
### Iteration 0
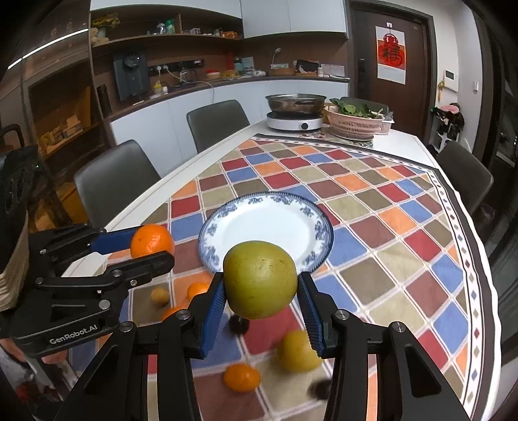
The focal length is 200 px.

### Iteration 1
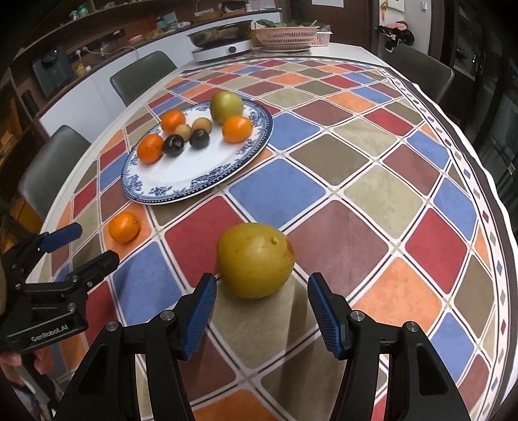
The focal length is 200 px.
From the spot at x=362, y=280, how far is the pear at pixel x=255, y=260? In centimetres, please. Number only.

8.5

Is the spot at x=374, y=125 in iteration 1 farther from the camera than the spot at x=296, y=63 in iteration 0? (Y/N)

N

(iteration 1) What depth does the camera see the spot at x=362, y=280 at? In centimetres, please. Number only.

13.1

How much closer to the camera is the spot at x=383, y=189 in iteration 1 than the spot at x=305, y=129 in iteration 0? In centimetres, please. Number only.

54.0

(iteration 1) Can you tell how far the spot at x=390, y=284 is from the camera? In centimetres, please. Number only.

12.5

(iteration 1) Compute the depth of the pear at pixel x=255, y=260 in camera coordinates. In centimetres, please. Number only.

10.6

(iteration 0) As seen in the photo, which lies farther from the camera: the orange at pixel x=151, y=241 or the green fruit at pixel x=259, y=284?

orange

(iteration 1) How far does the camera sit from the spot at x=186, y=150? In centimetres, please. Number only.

23.6

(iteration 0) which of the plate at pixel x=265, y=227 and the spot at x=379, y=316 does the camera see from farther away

plate at pixel x=265, y=227

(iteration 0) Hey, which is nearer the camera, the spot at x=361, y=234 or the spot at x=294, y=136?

spot at x=361, y=234

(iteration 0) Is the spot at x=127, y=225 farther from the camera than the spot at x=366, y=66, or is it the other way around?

spot at x=366, y=66

